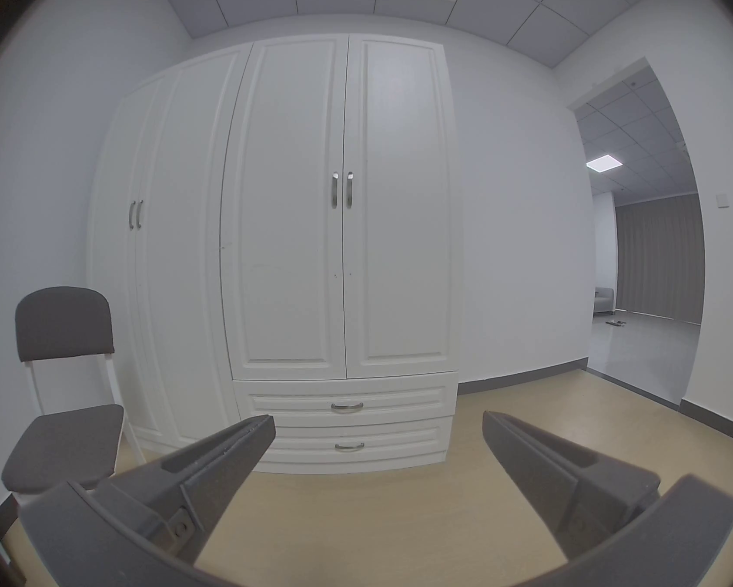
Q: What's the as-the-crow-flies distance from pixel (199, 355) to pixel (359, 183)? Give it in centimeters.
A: 79.1 cm
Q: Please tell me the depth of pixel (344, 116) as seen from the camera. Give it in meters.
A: 0.646 m
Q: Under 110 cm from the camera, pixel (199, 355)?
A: yes
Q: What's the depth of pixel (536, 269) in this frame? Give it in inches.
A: 52.3 in
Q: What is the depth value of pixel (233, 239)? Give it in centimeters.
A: 65.2 cm
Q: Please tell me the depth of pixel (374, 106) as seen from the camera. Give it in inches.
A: 25.6 in
